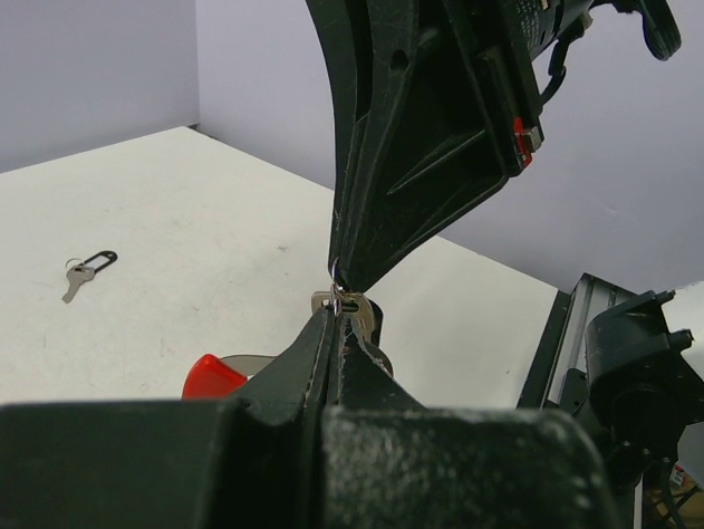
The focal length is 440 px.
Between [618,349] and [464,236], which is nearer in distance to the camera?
[618,349]

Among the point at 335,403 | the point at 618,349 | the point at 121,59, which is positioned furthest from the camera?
the point at 121,59

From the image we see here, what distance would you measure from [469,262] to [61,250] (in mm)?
495

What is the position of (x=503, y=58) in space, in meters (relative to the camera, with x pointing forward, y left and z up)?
(0.162, -0.056, 0.076)

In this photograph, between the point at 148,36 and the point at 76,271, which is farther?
the point at 148,36

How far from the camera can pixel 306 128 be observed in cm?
74.4

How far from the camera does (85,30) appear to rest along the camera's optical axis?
61.2cm

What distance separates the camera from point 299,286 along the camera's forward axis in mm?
500

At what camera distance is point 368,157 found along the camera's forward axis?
0.520 feet

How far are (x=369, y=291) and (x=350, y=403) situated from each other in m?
0.437

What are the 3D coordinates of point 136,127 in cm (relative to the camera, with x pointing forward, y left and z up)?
(74.7, 36.9, 23.4)

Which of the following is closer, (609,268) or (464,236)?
(609,268)

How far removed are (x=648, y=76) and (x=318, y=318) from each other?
53.2 centimetres

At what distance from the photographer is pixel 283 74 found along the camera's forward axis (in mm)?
719

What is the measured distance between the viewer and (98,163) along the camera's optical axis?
650mm

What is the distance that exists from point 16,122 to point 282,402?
2.326 feet

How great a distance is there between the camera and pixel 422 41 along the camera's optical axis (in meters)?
0.148

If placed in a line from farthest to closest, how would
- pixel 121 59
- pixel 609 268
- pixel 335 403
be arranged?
pixel 121 59, pixel 609 268, pixel 335 403

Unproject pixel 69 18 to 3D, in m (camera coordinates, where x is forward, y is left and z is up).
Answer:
(0.589, 0.382, 0.333)

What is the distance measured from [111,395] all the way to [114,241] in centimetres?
22.4

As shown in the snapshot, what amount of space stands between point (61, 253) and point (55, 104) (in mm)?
278

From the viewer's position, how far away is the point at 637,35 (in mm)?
470

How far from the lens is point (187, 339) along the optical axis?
16.13 inches
